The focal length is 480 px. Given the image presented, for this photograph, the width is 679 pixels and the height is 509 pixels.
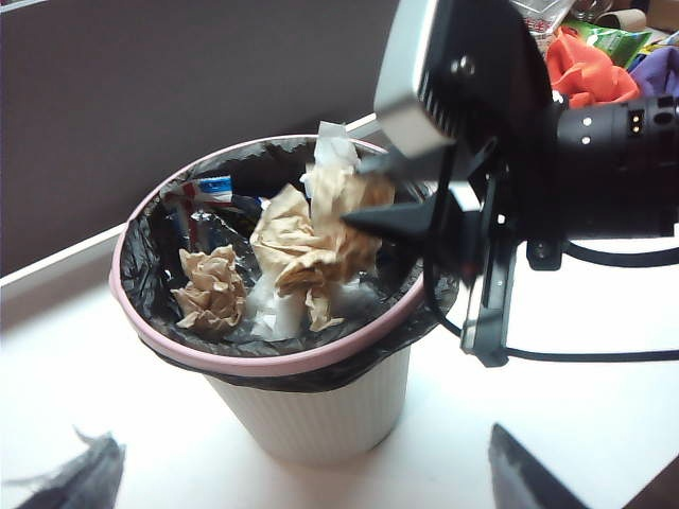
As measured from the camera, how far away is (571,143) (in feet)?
0.64

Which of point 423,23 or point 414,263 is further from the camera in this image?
point 414,263

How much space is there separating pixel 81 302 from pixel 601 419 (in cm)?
69.0

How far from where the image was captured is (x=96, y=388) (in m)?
0.60

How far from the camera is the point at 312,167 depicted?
0.44 metres

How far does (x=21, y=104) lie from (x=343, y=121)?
50.0 cm

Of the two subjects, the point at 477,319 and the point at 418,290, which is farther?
the point at 418,290

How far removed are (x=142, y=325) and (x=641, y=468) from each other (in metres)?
0.48

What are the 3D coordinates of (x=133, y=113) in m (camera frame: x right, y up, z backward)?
(-0.302, 0.199, -0.678)

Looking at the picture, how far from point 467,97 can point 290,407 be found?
0.960ft

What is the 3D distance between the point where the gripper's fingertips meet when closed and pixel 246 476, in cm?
46.7

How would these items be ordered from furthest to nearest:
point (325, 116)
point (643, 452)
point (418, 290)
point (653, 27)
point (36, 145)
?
point (653, 27), point (325, 116), point (36, 145), point (643, 452), point (418, 290)

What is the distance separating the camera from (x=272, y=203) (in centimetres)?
36.7

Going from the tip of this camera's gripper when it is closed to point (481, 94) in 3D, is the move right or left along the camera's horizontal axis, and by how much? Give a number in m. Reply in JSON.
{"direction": "right", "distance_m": 0.054}

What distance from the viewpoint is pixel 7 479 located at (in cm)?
53.2

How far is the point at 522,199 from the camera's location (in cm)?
20.4

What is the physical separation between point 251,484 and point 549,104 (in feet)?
1.51

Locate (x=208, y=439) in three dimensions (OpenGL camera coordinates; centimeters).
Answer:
(-15.7, -20.6, -54.1)

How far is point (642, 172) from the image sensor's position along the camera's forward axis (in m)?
0.18

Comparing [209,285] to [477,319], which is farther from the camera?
[209,285]

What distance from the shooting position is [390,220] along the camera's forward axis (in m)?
0.25

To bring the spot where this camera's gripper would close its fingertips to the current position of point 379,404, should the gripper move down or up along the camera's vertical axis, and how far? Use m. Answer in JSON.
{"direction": "down", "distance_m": 0.096}

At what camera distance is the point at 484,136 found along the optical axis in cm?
19.5

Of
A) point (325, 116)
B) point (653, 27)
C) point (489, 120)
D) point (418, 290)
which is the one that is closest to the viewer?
point (489, 120)

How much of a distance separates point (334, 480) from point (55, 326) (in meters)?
0.46

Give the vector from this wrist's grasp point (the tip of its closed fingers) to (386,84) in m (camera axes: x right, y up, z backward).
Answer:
(0.023, 0.100, -0.079)

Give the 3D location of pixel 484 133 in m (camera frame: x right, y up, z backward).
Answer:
(0.054, 0.049, -0.193)
